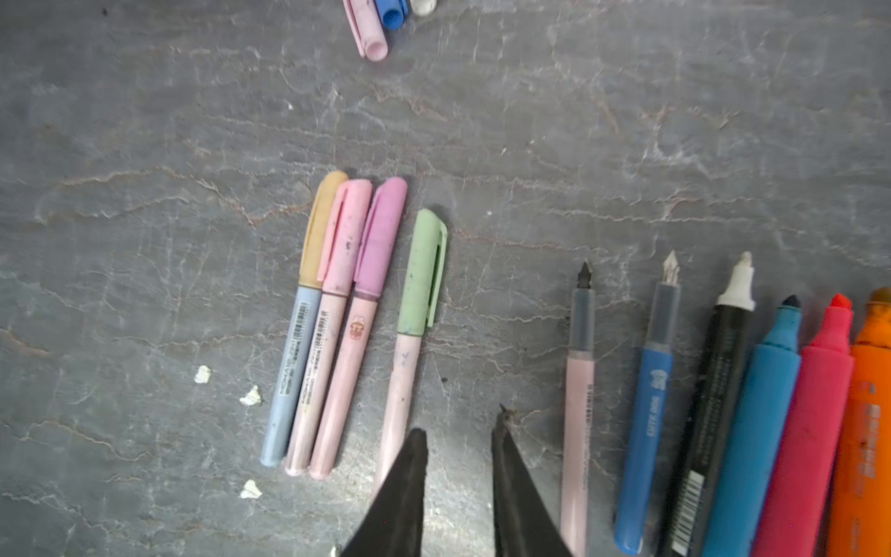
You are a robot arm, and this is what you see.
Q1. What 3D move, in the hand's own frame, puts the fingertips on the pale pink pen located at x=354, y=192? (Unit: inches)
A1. Move 2.1 in to the left, 1.9 in up and 4.0 in forward.

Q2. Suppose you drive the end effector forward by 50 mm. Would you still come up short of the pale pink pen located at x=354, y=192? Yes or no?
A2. Yes

